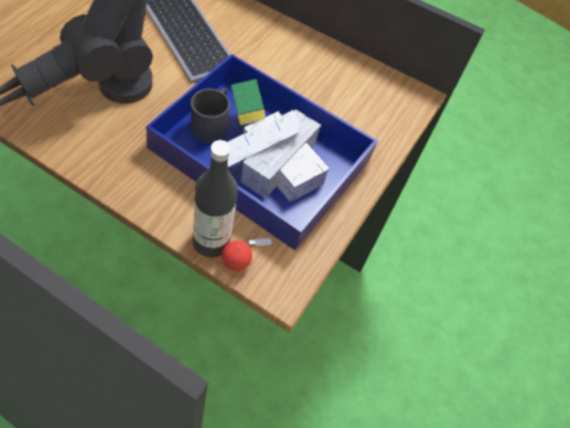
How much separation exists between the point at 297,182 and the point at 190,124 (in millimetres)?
302

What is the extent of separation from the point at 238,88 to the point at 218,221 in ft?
1.244

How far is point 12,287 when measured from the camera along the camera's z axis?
720 mm

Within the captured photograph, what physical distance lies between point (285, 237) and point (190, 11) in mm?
709

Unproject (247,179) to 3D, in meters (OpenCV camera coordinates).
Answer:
(-0.079, -0.073, 1.357)

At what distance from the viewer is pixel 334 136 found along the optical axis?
146.8 centimetres

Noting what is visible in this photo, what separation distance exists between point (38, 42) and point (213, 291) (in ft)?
3.524

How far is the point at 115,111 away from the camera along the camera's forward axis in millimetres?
1439

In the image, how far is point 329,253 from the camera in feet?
4.335

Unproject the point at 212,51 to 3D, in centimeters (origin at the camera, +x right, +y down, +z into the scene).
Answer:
(-17.9, -40.3, 156.6)

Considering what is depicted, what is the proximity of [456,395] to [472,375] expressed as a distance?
0.310 ft

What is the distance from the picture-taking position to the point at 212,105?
1.439 metres

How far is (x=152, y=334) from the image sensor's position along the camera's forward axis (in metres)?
2.141

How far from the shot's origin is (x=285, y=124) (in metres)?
1.340

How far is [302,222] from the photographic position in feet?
4.424

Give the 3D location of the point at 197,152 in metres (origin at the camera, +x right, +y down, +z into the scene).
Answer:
(-0.192, -0.135, 1.406)

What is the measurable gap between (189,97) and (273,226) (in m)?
0.364

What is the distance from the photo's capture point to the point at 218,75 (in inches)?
58.43
